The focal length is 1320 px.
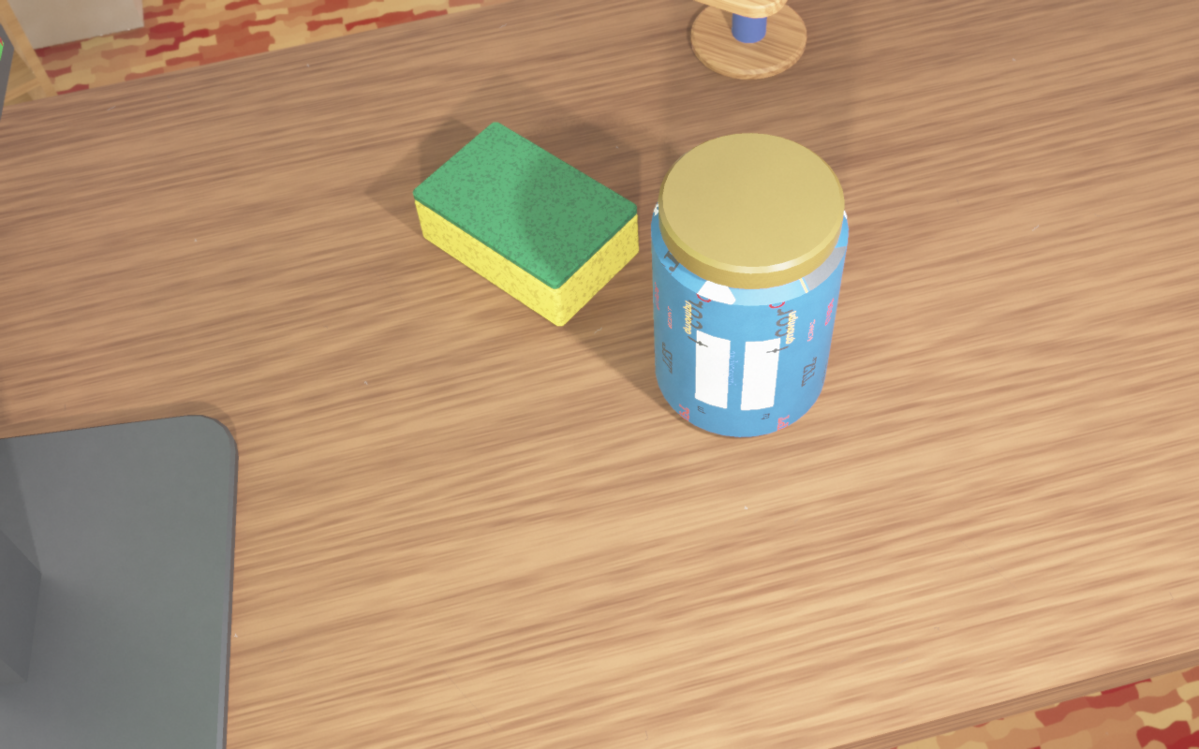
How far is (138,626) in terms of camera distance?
616 millimetres

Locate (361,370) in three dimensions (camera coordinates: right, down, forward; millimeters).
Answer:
(-127, -2, 704)

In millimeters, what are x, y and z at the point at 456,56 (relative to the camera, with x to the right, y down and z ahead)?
(-90, -201, 835)

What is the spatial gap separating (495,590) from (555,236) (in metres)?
0.191

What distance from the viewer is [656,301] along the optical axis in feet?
2.042

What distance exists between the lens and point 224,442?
2.200 feet

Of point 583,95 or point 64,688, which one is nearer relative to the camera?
point 64,688

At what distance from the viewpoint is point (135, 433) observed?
2.219 ft

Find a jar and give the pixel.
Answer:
(746,282)

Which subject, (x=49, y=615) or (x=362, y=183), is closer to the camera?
(x=49, y=615)

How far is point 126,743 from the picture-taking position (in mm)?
585

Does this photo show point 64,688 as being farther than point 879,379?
No

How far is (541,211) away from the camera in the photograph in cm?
70.8

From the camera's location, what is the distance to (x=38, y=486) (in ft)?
2.171

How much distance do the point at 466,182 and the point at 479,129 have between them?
0.286 ft

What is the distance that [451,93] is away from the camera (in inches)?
32.16

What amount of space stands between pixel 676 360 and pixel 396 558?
0.166 m

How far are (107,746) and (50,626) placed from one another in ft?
0.229
